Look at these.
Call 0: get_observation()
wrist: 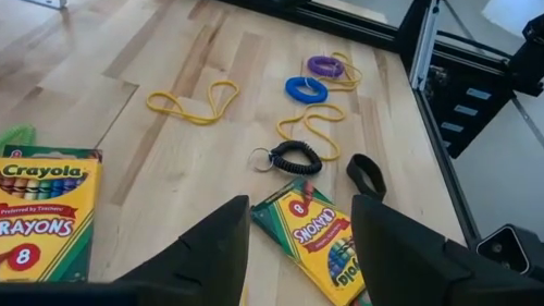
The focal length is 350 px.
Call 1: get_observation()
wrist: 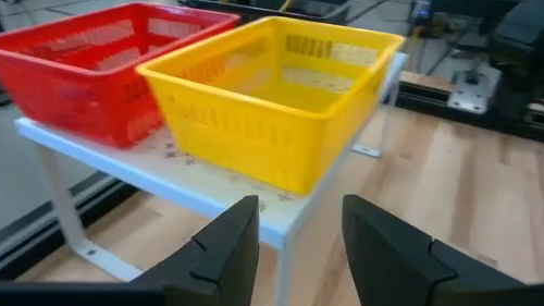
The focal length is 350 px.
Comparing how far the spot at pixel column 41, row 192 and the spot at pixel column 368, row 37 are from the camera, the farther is the spot at pixel column 41, row 192.
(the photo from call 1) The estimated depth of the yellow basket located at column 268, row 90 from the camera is 301 millimeters.
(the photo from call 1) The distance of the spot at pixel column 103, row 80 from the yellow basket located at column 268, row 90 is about 144 millimeters.
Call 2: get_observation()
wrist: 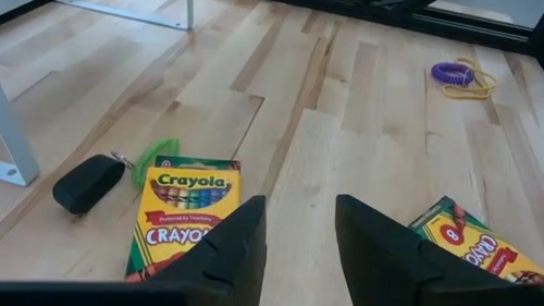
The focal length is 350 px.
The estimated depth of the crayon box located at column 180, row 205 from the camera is 255 millimeters.
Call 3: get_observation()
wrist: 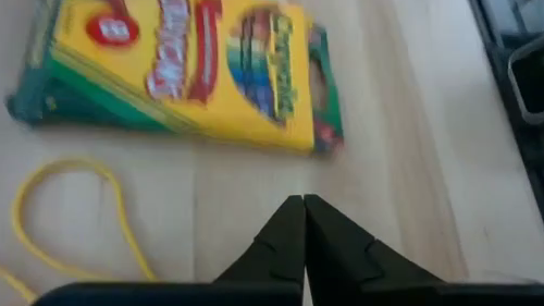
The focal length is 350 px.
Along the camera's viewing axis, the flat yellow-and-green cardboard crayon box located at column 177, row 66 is 129 millimeters out.
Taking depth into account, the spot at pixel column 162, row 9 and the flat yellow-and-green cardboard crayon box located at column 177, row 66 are 25 millimeters apart.
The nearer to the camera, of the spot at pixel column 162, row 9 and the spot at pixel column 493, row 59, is the spot at pixel column 162, row 9.
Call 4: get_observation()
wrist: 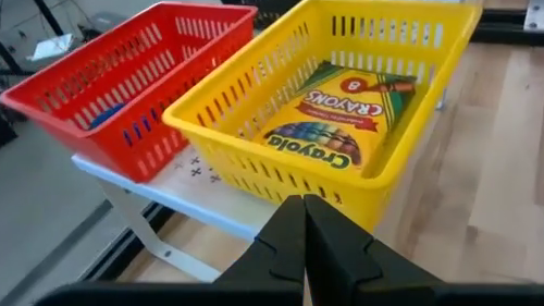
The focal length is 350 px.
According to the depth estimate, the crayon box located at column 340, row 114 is 215 millimeters from the camera.
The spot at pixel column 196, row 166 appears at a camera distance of 228 millimeters.
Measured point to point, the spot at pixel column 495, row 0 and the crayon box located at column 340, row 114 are 518 millimeters apart.
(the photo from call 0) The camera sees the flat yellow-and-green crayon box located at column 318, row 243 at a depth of 286 millimeters.
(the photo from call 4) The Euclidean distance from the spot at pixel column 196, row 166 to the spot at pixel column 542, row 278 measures 270 millimeters.
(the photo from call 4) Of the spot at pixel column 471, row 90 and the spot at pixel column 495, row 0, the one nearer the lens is the spot at pixel column 471, row 90.
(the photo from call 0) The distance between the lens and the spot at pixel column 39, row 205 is 245 millimeters.
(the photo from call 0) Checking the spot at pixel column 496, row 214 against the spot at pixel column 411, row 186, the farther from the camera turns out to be the spot at pixel column 496, row 214.
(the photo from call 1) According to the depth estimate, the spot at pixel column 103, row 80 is 189 millimeters from the camera.
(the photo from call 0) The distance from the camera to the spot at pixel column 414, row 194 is 377 millimeters.
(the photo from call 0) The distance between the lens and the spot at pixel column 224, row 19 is 547 millimeters.
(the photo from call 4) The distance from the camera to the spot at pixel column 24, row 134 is 2252 millimeters.
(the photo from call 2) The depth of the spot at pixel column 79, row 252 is 237 millimeters.
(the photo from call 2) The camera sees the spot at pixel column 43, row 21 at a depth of 464 millimeters.
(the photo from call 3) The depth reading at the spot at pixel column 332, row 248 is 73 millimeters.
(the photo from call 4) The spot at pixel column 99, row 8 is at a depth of 3385 millimeters.
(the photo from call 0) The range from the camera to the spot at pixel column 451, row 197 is 389 millimeters.
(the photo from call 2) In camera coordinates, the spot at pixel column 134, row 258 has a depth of 226 millimeters.
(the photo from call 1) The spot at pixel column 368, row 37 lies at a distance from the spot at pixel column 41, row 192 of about 1794 millimeters.
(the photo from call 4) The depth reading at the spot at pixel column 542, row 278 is 265 millimeters.
